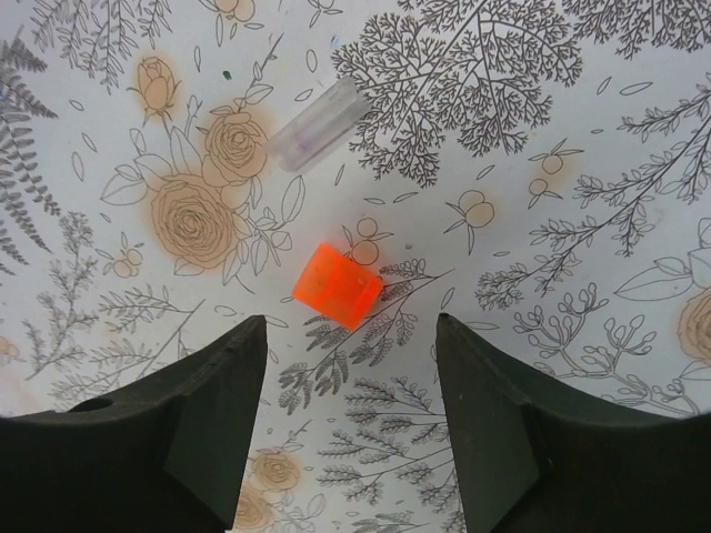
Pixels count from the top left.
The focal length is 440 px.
The distance between the lens and the bright orange cap near (338, 284) is 17 cm.
The z-distance from the camera to point (497, 198) is 16 cm.
The image puts point (583, 136) at a depth of 15 cm.
Point (48, 59) appears at a camera distance of 18 cm.
